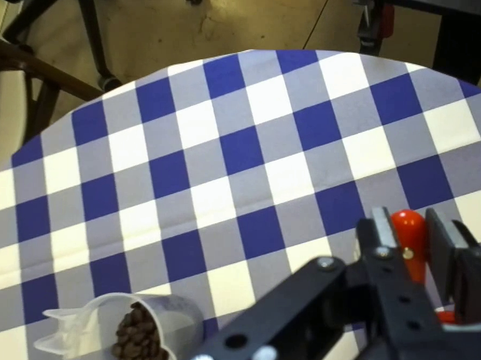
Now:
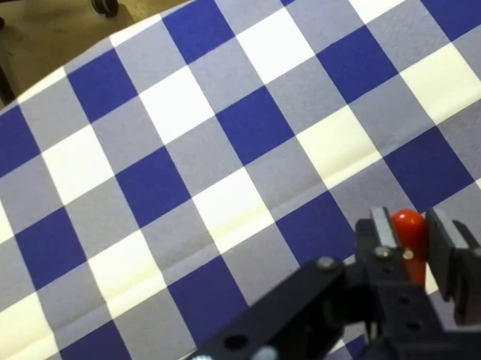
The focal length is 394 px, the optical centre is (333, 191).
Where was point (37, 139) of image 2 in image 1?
[108, 126]
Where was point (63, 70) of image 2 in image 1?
[134, 83]
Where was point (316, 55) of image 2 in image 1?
[293, 113]
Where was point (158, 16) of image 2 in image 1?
[201, 61]
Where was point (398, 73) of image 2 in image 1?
[341, 138]
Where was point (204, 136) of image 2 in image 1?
[208, 149]
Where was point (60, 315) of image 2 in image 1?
[95, 241]
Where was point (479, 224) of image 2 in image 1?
hidden
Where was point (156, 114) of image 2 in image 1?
[183, 127]
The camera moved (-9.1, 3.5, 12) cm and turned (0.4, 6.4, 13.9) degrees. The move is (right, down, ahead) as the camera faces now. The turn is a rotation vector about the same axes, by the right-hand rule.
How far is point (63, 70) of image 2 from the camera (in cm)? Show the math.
Same point in image 1: (134, 83)
Lens distortion: small
Corrected for the turn = (134, 83) rotated by (-0.4, -6.4, -13.9) degrees = (54, 138)
Parallax in y = 138 - 70 = 68 px
Pixels from centre = 138 - 191 = -53 px
Depth = (focal length * move down - pixels from centre * move ahead) / parallax = (394 * 3.5 - (-53) * 12) / 68 = (1379 - (-636)) / 68 = 2015 / 68 = 29.6 cm
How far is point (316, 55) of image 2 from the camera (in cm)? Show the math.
Same point in image 1: (293, 113)
Lens distortion: small
Corrected for the turn = (293, 113) rotated by (-0.4, -6.4, -13.9) degrees = (231, 132)
Parallax in x = 231 - 316 = -85 px
Pixels from centre = 231 - 333 = -102 px
Depth = (focal length * move right - pixels from centre * move ahead) / parallax = (394 * (-9.1) - (-102) * 12) / (-85) = (-3585.4 - (-1224)) / (-85) = -2361.4 / (-85) = 27.8 cm
